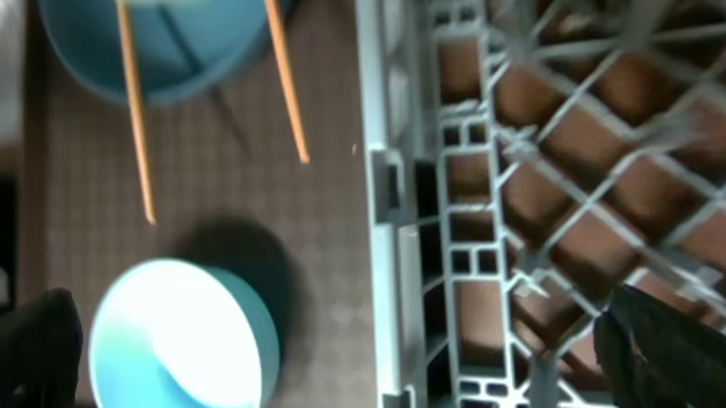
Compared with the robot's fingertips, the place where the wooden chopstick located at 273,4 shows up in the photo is higher.
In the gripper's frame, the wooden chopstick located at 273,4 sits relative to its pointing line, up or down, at 0.019 metres up.
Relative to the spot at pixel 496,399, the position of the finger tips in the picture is higher.
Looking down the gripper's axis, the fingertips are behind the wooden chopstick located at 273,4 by 0.221 metres.
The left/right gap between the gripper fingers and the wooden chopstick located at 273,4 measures 0.033 metres left.
